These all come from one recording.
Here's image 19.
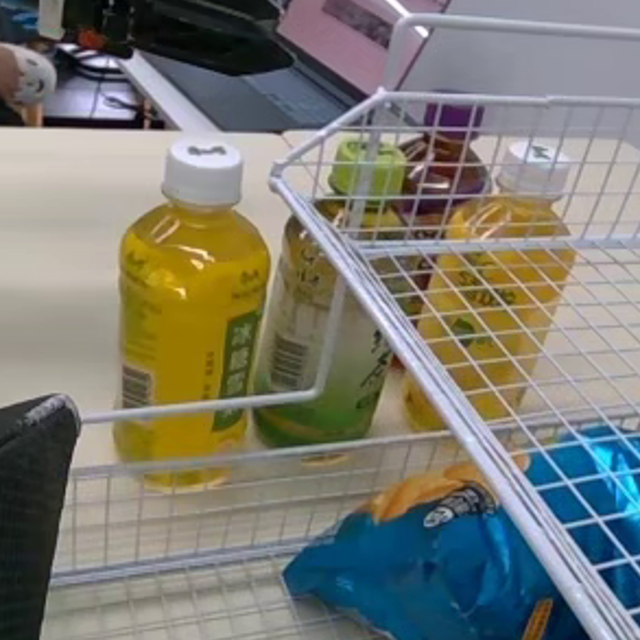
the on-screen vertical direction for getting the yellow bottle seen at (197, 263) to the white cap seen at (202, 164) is up
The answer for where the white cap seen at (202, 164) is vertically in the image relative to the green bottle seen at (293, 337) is up.
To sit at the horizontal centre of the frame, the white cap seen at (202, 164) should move right.
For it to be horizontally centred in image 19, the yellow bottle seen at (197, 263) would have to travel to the right.
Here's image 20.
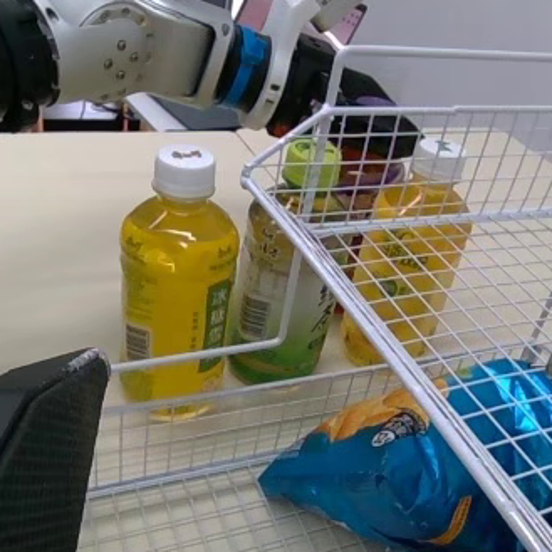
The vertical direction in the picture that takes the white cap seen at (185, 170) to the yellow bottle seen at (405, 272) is down.
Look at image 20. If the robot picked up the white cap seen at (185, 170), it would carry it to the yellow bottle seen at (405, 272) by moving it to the right in the frame.
